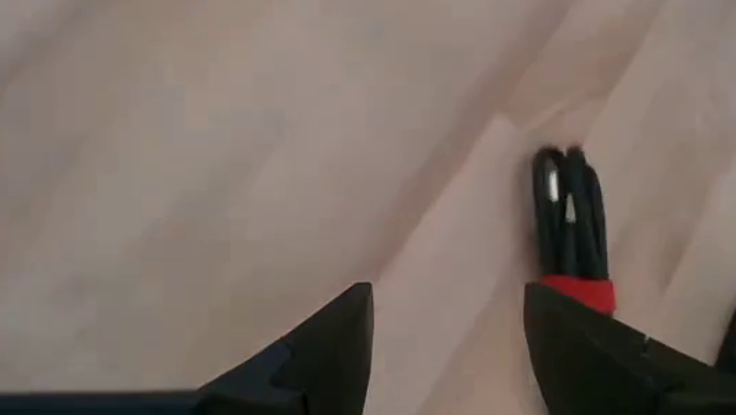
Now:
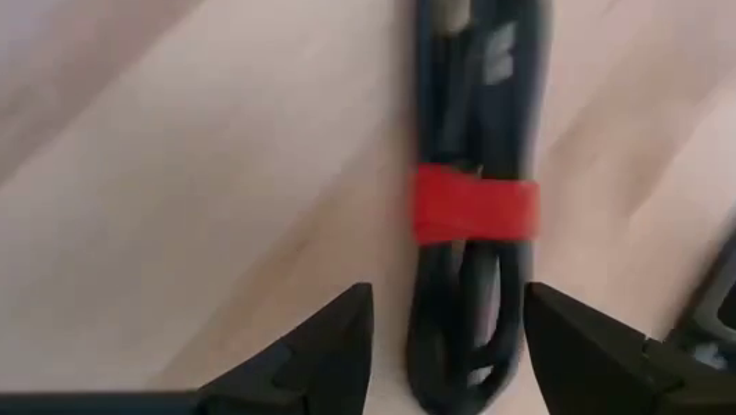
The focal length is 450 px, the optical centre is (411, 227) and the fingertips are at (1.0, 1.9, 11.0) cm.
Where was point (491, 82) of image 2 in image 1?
[570, 222]
